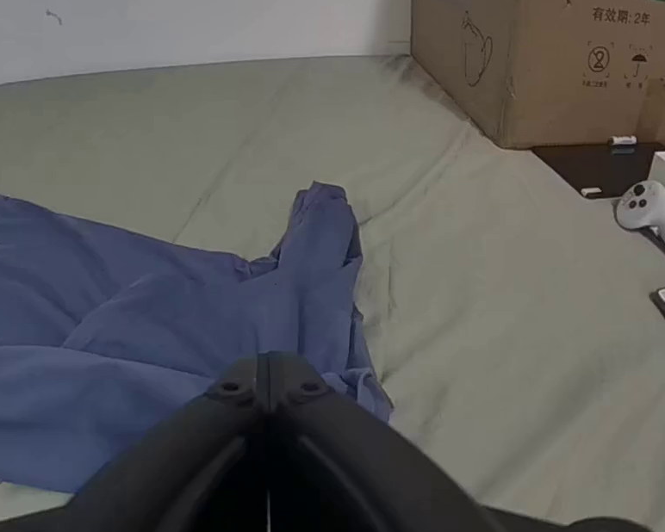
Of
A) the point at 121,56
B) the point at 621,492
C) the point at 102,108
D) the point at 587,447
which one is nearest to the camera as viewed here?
the point at 621,492

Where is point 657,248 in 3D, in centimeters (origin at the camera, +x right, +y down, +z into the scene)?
(37.0, -0.1, 48.8)

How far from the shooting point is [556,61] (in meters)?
0.624

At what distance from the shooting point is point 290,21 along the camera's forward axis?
1099 mm

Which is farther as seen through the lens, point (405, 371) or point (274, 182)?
point (274, 182)

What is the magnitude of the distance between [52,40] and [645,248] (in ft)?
4.400

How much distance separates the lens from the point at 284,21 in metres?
1.097

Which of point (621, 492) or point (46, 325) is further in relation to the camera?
point (46, 325)

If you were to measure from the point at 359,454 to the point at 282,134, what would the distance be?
695 millimetres

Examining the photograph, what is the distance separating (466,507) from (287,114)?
79.1 cm

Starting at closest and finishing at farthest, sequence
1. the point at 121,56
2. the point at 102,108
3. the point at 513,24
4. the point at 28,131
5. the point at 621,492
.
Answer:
the point at 621,492 < the point at 513,24 < the point at 28,131 < the point at 102,108 < the point at 121,56

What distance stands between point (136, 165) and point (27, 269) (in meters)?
0.263

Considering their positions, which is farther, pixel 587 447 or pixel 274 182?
pixel 274 182

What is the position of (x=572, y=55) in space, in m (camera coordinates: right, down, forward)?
(0.361, -0.285, 0.619)

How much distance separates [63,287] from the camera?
418 millimetres

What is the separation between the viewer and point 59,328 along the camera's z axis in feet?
1.237

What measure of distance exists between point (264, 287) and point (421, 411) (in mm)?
170

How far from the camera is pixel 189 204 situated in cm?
55.7

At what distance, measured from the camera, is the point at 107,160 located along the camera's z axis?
0.652m

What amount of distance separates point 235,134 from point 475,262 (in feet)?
1.435

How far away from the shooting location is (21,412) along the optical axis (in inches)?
11.24

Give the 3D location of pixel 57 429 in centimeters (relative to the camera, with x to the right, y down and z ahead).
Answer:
(-17.7, 11.9, 28.6)

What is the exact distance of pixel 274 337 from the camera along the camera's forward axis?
1.243 feet
